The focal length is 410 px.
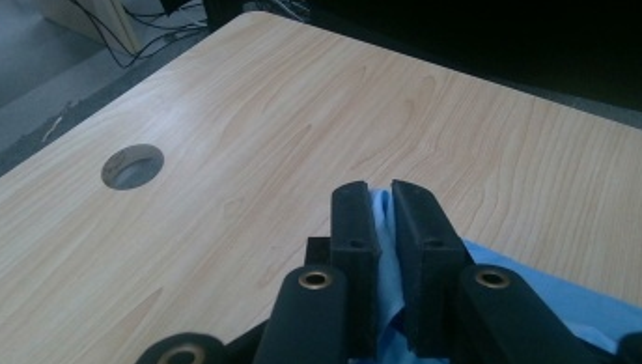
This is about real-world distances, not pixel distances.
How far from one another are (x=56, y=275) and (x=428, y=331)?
0.913ft

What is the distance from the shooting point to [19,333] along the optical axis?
247mm

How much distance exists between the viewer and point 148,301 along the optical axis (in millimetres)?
256

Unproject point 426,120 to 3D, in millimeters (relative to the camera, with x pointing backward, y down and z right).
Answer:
(-347, -53, 91)

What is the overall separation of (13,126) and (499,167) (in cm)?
146.7

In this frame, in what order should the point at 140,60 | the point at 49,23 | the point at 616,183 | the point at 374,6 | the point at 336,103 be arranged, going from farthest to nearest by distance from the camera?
the point at 49,23 → the point at 140,60 → the point at 374,6 → the point at 336,103 → the point at 616,183

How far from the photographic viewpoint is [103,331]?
24.4 centimetres

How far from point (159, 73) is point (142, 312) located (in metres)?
0.255

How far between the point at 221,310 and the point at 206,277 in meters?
0.027

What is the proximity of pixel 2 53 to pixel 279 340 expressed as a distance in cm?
195.7

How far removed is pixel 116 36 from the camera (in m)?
1.420

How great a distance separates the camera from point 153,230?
290mm

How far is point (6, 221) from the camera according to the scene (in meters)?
0.303

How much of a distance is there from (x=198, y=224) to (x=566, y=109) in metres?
0.322

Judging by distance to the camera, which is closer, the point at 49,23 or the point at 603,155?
the point at 603,155

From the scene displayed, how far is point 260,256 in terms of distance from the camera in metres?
0.272

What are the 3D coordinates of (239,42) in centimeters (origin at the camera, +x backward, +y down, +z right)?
(-44.2, -15.1, -8.7)

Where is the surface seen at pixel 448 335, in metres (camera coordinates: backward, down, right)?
(-0.076, 0.029, 0.024)

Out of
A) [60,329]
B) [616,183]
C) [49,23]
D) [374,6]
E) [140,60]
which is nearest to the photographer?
[60,329]

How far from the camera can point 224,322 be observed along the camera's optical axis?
24.3 centimetres

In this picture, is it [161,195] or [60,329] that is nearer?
[60,329]

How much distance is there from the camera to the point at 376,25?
0.495 meters

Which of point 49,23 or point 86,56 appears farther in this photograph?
point 49,23
